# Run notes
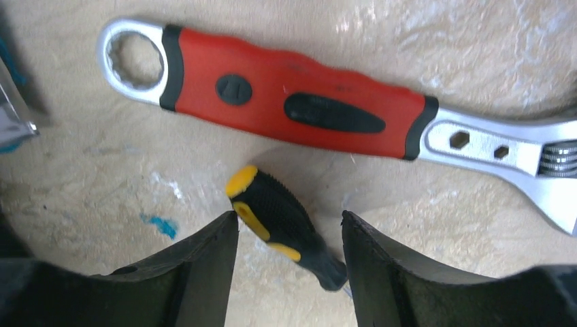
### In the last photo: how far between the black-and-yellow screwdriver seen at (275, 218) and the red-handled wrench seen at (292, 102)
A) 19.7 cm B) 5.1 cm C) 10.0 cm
B)

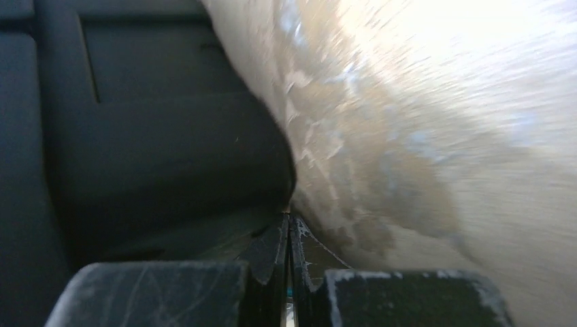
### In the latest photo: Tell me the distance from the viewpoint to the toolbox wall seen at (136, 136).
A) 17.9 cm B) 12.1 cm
B)

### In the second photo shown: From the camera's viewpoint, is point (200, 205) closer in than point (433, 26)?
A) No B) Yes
A)

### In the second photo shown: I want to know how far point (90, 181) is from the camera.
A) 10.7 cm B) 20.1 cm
A)

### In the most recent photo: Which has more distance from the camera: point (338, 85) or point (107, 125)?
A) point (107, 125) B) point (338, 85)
A)

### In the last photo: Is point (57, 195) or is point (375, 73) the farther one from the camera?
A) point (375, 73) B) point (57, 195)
B)

